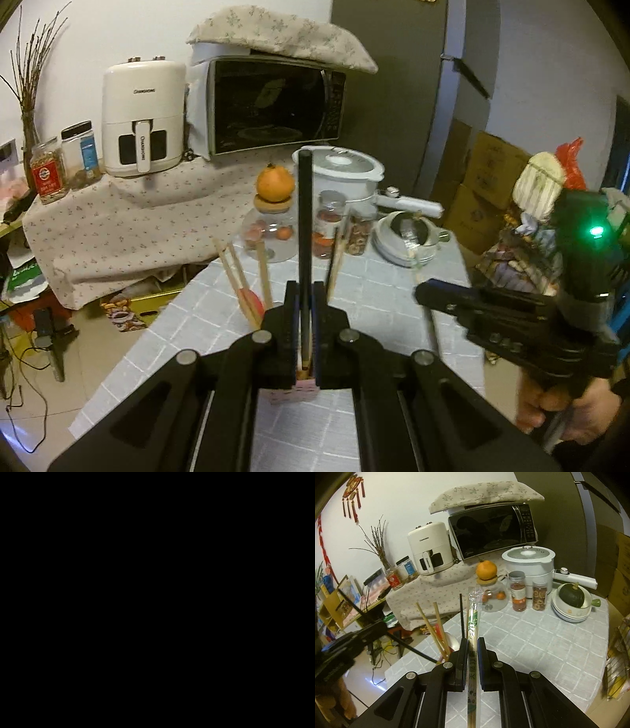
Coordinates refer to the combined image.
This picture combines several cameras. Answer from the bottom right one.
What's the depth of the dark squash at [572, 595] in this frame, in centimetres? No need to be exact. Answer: 29 cm
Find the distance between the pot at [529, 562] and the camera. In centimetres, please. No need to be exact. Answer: 36 cm
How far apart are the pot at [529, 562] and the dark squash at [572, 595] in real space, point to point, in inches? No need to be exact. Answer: 7 in
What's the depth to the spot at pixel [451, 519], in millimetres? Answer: 439 mm
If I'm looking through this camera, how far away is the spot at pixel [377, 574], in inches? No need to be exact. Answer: 30 in
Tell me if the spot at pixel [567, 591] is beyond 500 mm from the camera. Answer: No
